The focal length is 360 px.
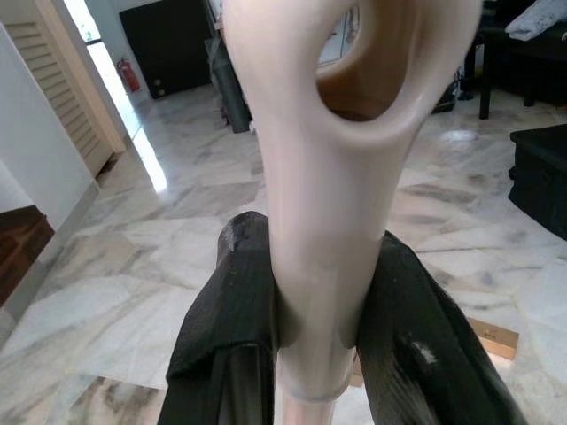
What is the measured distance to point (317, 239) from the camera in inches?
2.35

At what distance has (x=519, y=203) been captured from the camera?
1.191m

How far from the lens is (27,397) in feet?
3.307

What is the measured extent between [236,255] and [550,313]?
1.073 meters

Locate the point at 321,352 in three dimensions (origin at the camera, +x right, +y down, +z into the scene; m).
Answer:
(0.008, 0.033, 0.082)

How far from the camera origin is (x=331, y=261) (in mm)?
62

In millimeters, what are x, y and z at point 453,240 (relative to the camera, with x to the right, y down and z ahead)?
(537, 95, 1141)

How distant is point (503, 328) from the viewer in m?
0.874

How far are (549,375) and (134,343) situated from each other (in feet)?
3.539

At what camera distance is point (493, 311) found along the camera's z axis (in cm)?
91.1

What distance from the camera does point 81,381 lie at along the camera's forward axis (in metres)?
1.012

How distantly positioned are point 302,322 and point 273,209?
2.6 cm

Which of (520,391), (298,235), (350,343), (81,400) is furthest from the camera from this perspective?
(81,400)

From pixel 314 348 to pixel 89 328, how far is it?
1.326m

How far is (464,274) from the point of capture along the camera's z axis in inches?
40.23

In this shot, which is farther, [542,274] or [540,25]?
[540,25]

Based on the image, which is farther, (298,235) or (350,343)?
(350,343)

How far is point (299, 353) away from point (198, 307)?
2.9cm

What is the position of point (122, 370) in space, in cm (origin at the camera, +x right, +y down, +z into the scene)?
(-45.9, 45.2, 101.0)

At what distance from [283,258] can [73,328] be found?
138.5 centimetres

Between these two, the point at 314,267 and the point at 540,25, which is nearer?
the point at 314,267

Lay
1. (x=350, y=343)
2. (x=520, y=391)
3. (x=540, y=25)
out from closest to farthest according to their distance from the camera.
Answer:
(x=350, y=343)
(x=520, y=391)
(x=540, y=25)

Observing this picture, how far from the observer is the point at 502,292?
94.9cm
